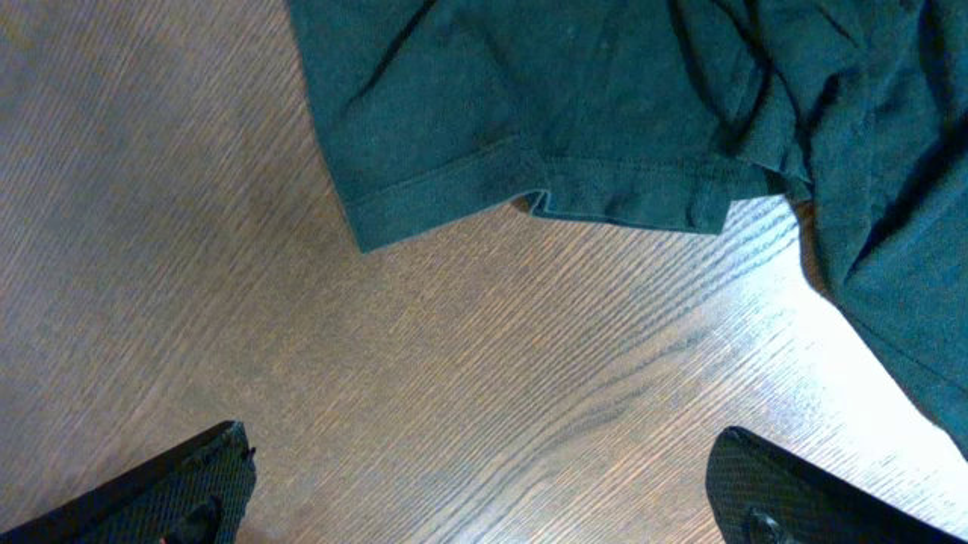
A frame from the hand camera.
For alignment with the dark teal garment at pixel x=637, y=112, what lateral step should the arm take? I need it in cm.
Something like 6.2 cm to the right.
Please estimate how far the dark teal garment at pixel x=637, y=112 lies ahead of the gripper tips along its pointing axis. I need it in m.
About 0.134 m.
